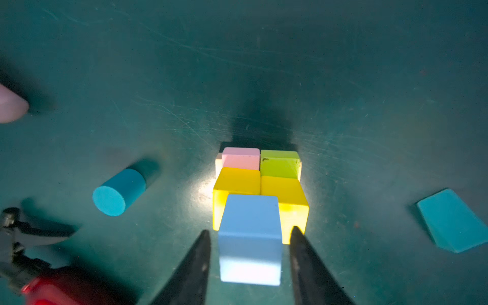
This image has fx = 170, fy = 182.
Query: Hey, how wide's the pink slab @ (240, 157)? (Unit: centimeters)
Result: 1.6 centimeters
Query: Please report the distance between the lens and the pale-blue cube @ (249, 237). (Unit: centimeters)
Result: 7.8 centimeters
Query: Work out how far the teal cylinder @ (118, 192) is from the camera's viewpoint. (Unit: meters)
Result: 0.149 meters
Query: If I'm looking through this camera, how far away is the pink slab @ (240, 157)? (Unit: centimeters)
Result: 13.1 centimeters
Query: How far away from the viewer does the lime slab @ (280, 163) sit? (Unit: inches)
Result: 5.1 inches
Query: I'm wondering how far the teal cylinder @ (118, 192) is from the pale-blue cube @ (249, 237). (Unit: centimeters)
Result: 13.4 centimeters
